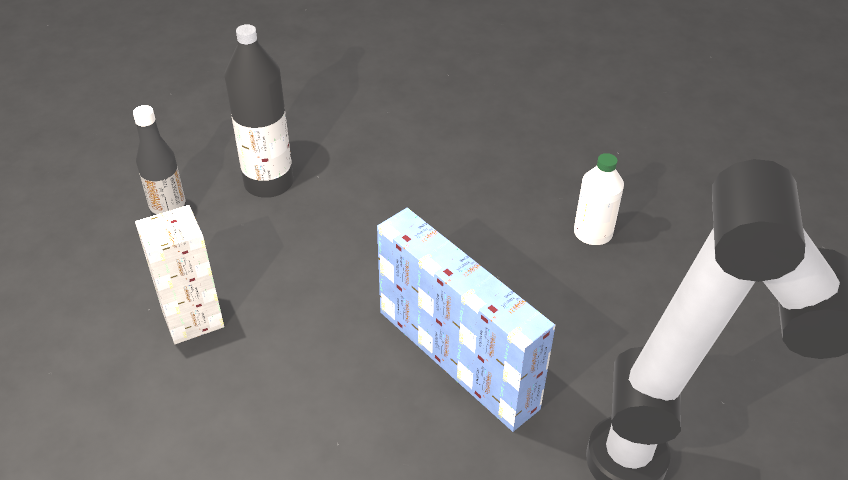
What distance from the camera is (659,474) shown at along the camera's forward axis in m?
1.200

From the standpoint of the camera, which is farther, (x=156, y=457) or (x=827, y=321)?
(x=156, y=457)

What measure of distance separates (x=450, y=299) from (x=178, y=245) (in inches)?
14.82

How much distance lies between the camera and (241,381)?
1336 mm

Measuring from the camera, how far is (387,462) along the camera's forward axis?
124.6cm

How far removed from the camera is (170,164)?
4.785ft

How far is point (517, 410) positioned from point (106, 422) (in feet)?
1.872

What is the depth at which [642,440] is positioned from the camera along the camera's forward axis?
1132 mm

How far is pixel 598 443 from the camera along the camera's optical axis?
1230 mm

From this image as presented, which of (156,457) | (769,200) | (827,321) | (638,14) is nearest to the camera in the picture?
(769,200)

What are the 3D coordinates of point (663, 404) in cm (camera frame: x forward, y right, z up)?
(108.5, 28.2, -19.3)

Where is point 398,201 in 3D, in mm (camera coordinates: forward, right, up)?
(1602, -44, 67)

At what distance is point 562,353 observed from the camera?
4.517 feet

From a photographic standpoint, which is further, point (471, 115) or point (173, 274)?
point (471, 115)

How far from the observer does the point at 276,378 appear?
4.398ft

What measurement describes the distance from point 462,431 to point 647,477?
255 mm

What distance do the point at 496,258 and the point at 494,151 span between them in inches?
10.59
